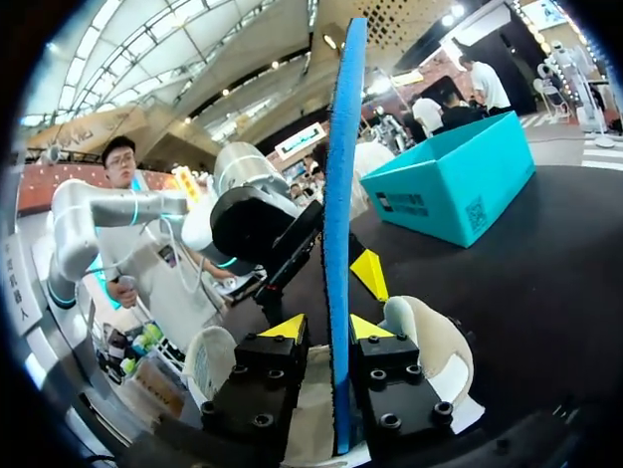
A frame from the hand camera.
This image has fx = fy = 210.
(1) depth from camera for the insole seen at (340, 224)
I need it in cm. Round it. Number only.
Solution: 6
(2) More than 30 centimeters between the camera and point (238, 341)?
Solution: Yes
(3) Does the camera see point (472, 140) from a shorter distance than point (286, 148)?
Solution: Yes
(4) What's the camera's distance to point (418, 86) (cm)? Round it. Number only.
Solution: 413
